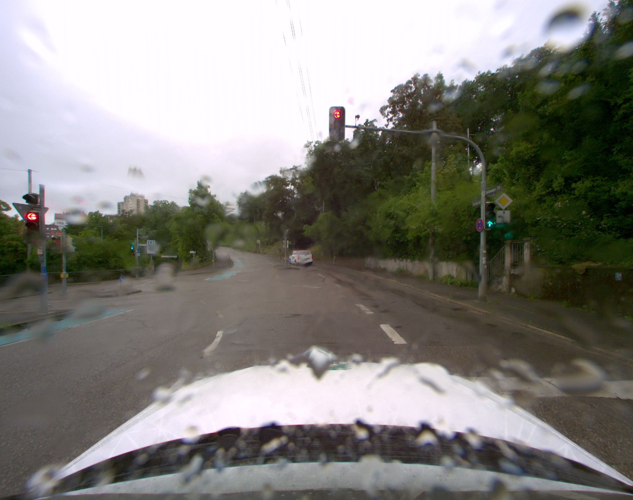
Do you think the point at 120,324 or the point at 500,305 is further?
the point at 500,305

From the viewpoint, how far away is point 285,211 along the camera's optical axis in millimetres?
54789

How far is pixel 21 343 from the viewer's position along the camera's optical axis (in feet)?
18.9

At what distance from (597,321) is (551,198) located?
4087mm

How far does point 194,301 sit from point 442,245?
1252 cm

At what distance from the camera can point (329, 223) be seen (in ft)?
116

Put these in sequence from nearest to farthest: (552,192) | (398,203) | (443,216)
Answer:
(552,192) → (443,216) → (398,203)

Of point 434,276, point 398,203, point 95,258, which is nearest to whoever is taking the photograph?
point 434,276

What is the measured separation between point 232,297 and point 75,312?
4920 millimetres

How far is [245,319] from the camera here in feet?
23.1

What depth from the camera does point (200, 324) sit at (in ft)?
21.8

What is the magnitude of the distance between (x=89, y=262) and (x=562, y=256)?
3170 cm

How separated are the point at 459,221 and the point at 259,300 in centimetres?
976

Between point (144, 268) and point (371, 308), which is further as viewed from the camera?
point (144, 268)

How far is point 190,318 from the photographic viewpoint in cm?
738

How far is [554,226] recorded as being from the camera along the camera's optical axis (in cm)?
818

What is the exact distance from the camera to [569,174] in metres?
7.85

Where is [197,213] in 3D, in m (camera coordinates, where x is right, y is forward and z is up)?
(-16.40, 38.11, 4.91)

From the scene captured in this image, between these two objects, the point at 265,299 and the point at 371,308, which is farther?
the point at 265,299

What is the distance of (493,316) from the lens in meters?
7.03

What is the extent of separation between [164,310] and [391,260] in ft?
61.3

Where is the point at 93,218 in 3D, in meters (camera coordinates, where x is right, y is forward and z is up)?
(-56.31, 70.59, 7.84)

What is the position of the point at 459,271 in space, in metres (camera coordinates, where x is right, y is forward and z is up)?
(7.23, 13.43, -1.09)
